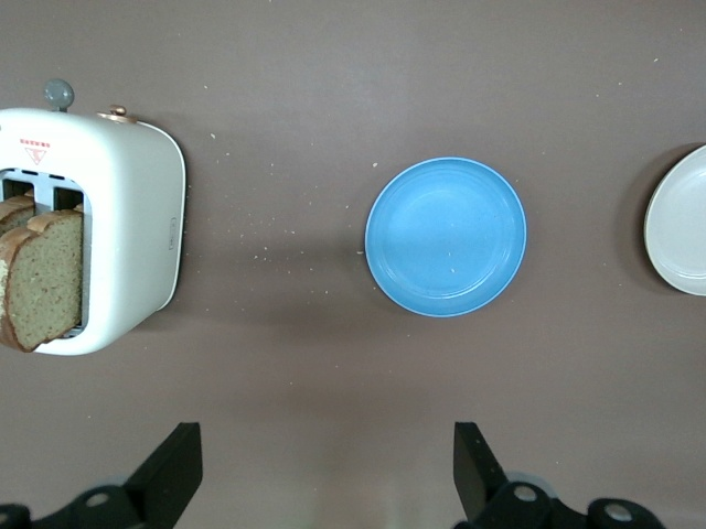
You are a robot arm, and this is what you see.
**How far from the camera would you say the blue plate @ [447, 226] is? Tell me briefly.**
That's 537 mm.

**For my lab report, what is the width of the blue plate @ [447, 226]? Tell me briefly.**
Close to 199 mm.

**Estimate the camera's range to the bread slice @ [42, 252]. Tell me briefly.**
342 mm or so.

